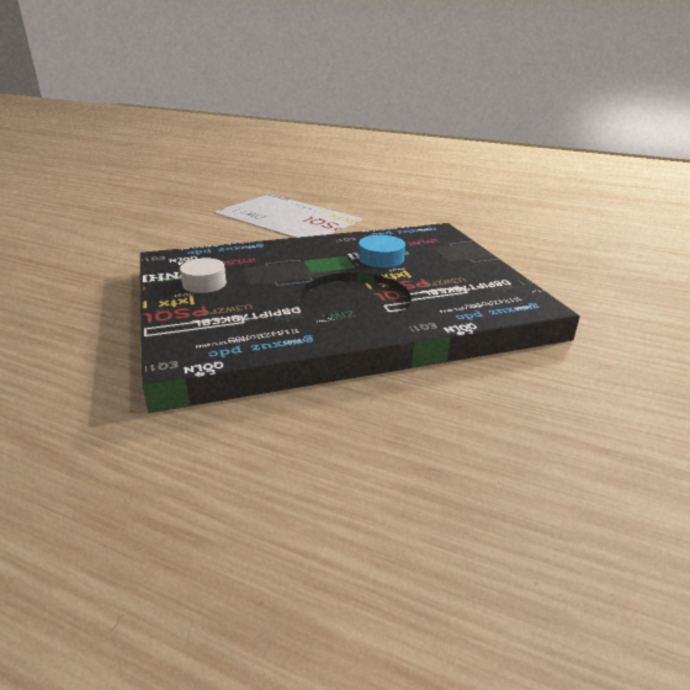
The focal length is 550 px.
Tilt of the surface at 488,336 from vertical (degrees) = 1
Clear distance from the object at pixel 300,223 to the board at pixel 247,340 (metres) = 0.022
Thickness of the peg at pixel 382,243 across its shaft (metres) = 0.023
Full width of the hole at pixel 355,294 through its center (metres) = 0.049
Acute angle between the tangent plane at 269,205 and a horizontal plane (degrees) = 0
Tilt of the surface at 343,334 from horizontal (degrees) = 0
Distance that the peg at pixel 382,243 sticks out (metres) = 0.008
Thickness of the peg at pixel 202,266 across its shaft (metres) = 0.019
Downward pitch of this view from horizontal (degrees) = 31
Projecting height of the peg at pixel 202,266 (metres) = 0.008
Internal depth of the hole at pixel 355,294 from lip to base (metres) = 0.004
